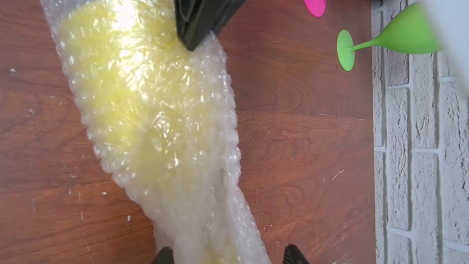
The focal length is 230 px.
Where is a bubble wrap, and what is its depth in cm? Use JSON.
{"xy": [153, 93], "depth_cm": 11.2}
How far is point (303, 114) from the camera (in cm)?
32.5
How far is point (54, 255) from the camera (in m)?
0.148
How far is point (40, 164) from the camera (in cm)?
14.4
